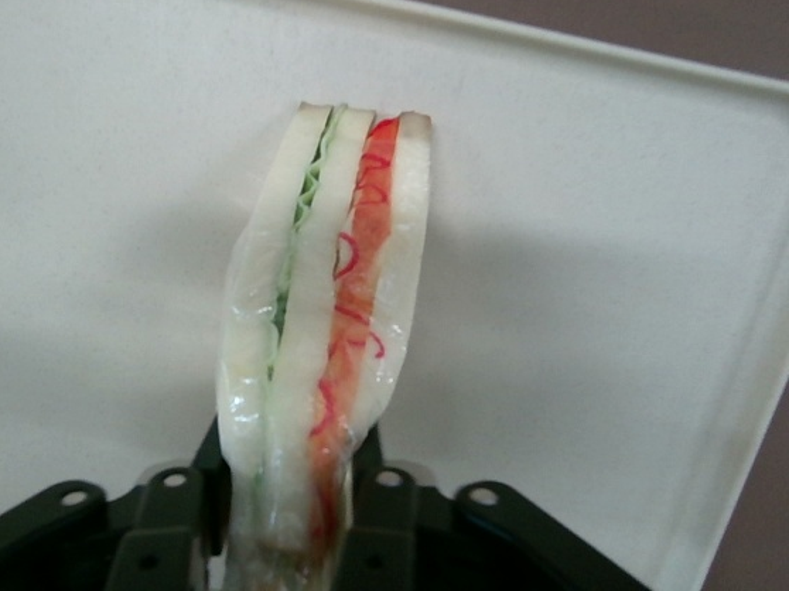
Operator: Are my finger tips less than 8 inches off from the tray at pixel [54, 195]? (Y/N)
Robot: Y.
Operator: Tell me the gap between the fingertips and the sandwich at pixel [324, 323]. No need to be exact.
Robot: 5 centimeters.
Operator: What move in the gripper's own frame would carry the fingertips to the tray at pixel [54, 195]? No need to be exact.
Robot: Left: 9 centimeters, then up: 7 centimeters, then forward: 5 centimeters.
